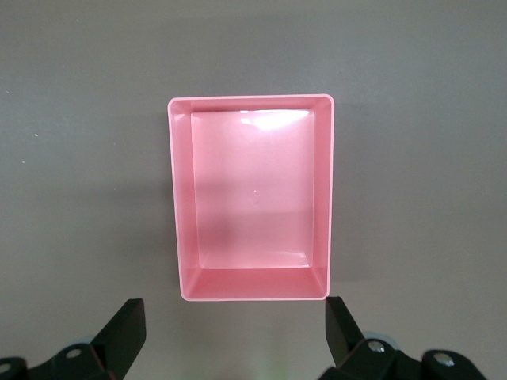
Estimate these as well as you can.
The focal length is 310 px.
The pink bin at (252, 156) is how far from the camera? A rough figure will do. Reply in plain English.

Its depth is about 55 cm.

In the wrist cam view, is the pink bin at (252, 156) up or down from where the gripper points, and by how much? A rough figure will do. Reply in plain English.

Shift 8 cm up to line up.

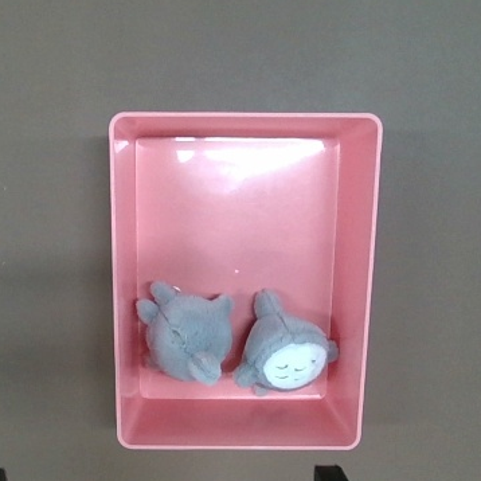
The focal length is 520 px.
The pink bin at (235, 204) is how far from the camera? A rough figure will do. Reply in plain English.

Its depth is about 57 cm.

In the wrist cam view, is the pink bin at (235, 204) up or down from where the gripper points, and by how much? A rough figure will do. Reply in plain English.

Shift 10 cm up to line up.

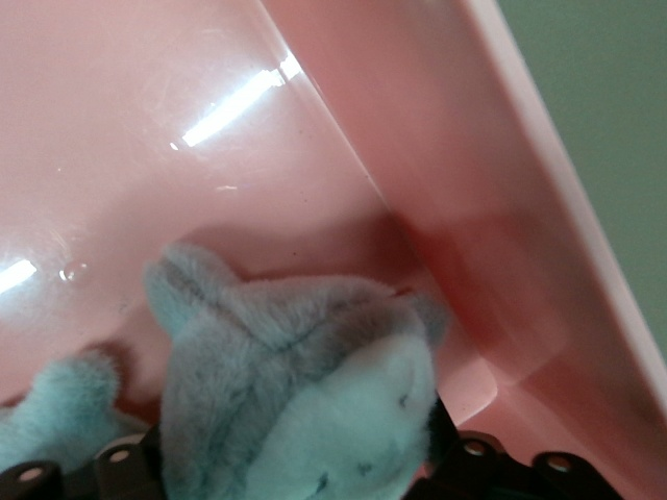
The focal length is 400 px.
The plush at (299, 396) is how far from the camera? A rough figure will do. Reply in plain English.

Its depth is about 12 cm.

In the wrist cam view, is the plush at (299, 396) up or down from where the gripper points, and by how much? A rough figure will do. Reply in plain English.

Shift 2 cm up to line up.

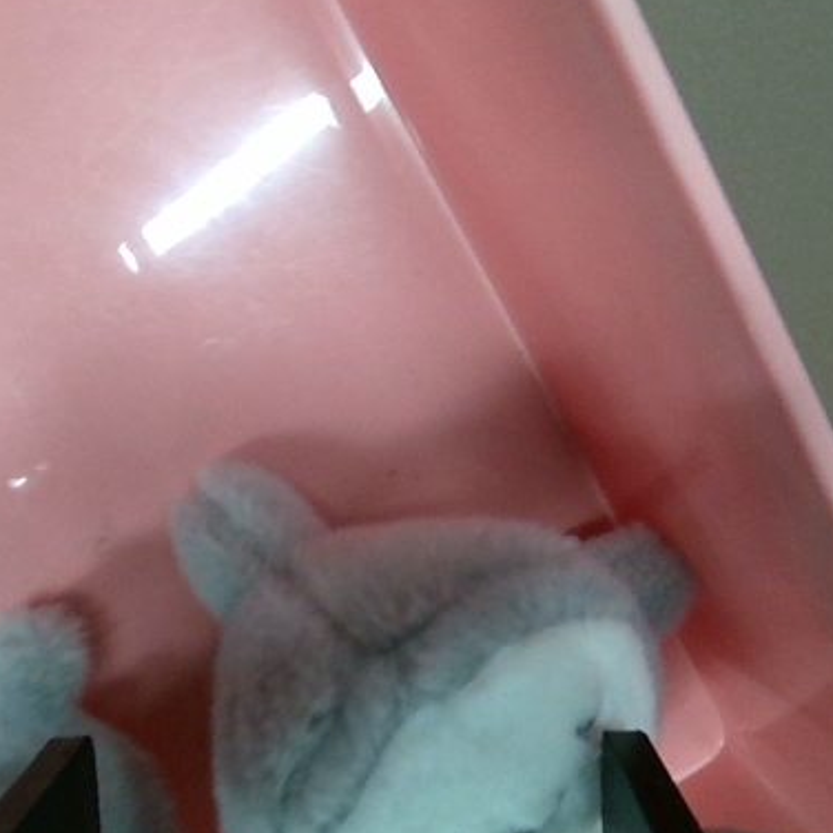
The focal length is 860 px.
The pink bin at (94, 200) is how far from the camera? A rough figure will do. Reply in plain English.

Its depth is about 18 cm.

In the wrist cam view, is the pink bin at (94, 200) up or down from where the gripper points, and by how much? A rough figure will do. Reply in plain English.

Shift 11 cm up to line up.

